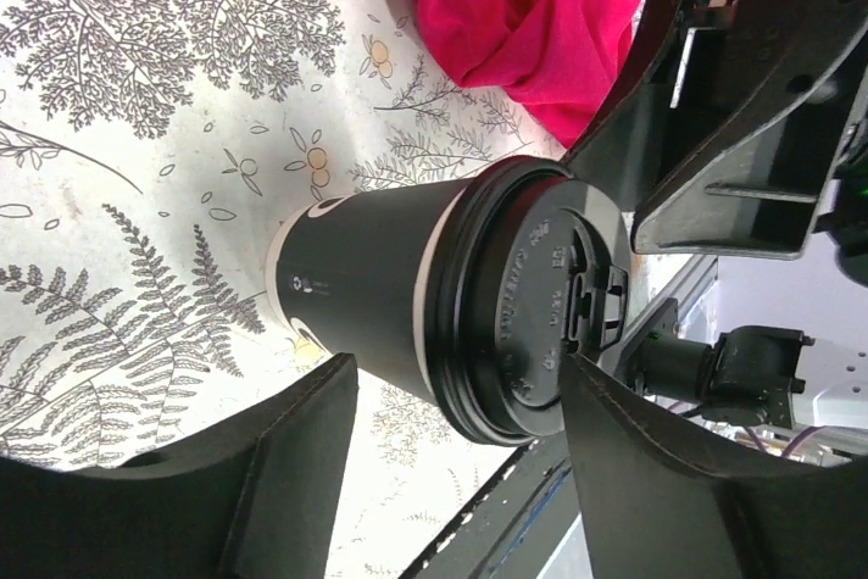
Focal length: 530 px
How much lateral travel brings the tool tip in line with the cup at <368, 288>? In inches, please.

Maybe 1.1 inches to the left.

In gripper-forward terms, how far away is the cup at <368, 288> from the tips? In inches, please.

0.7 inches ahead.

